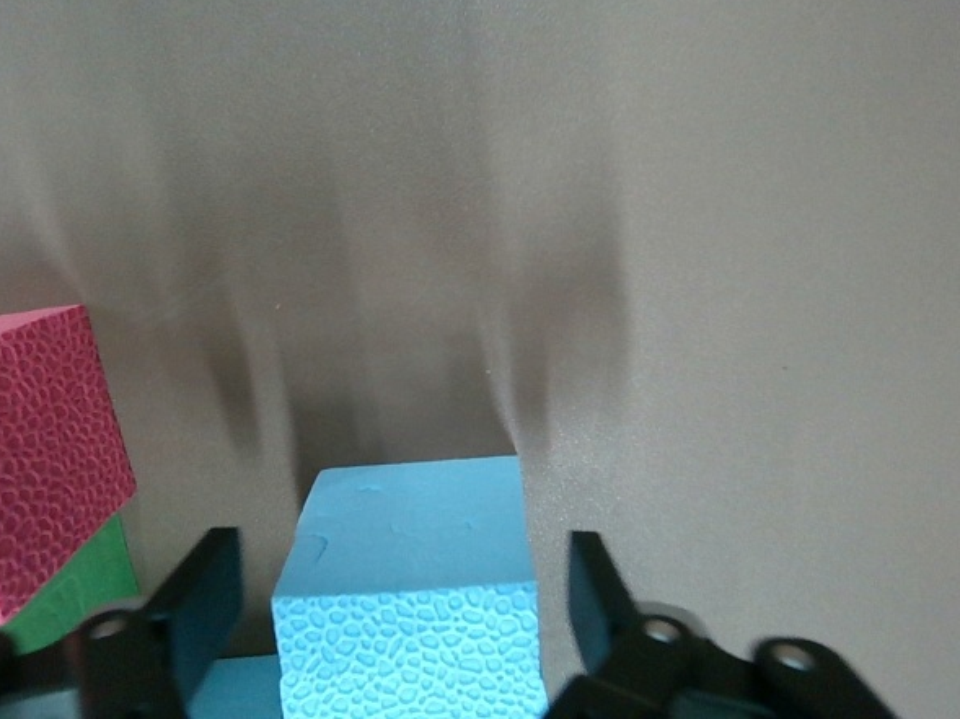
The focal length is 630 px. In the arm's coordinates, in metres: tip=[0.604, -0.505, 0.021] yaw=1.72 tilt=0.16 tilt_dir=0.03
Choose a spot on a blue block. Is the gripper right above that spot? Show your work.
Blue block: at (414, 591)
Going straight down, the gripper lands at: (404, 573)
Offset right in the picture ≈ 0.005 m
Offset up in the picture ≈ 0.019 m, after correcting for the viewing angle (in raw pixels, the point is below the landing spot)
Picture right, in the arm's axes = (cos(yaw), sin(yaw)) = (cos(1.72), sin(1.72)) = (-0.149, 0.989)
Picture up, in the arm's axes = (-sin(yaw), cos(yaw)) = (-0.989, -0.149)
Move = offset right × picture right + offset up × picture up = 0.005 × (-0.149, 0.989) + 0.019 × (-0.989, -0.149) = (-0.020, 0.002) m
Goal = tip + move = (0.604, -0.505) + (-0.020, 0.002) = (0.584, -0.503) m
Distance to move = √((-0.020)² + 0.002²) = 0.02010 m
Lined up (within 0.02 m)? 0.02010 ≥ 0.02, so no
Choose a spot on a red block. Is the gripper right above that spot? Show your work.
Red block: at (15, 458)
Going straight down, the gripper lands at: (404, 573)
Offset right in the picture ≈ -0.089 m
Offset up in the picture ≈ 0.038 m
Picture right, in the arm's axes = (cos(yaw), sin(yaw)) = (cos(1.72), sin(1.72)) = (-0.149, 0.989)
Picture up, in the arm's axes = (-sin(yaw), cos(yaw)) = (-0.989, -0.149)
Move = offset right × picture right + offset up × picture up = -0.089 × (-0.149, 0.989) + 0.038 × (-0.989, -0.149) = (-0.024, -0.094) m
Goal = tip + move = (0.604, -0.505) + (-0.024, -0.094) = (0.580, -0.599) m
Distance to move = √((-0.024)² + (-0.094)²) = 0.097 m
Lined up (within 0.02 m)? 0.097 ≥ 0.02, so no
